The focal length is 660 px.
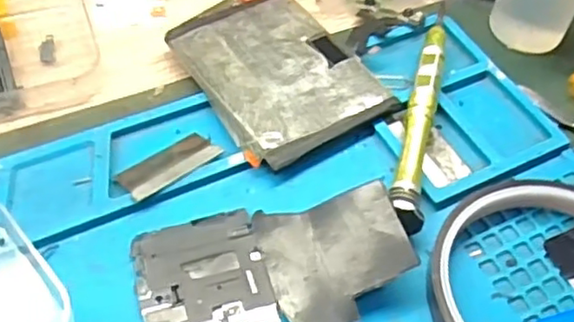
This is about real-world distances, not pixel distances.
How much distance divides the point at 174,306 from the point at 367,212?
0.237 ft

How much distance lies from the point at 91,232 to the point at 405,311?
11.2cm

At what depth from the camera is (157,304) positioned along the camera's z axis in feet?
0.700

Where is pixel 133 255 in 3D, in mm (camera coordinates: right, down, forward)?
(-52, 32, 224)

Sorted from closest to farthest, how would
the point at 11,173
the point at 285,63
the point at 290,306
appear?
the point at 290,306, the point at 11,173, the point at 285,63

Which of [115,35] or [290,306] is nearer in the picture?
[290,306]

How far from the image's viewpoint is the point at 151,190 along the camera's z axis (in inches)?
9.36

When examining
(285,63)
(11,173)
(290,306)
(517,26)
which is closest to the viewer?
(290,306)

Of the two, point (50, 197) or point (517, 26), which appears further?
point (517, 26)

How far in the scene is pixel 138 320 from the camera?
0.690 ft

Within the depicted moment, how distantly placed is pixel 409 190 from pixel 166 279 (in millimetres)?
90

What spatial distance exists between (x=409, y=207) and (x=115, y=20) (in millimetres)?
166

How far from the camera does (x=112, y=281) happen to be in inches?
8.60

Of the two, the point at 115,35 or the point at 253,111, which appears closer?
the point at 253,111

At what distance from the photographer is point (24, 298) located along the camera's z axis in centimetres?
21.2

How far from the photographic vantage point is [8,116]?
0.265 m

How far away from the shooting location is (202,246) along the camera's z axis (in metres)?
0.228

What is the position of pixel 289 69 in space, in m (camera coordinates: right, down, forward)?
(0.001, -0.038, 0.272)

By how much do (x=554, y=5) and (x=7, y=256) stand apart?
0.816ft

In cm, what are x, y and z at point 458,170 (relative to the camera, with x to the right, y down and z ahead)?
(6.8, 0.4, 25.9)

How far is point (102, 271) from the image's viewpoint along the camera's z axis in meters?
0.221

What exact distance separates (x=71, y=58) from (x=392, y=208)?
0.517ft

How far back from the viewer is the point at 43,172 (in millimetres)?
244
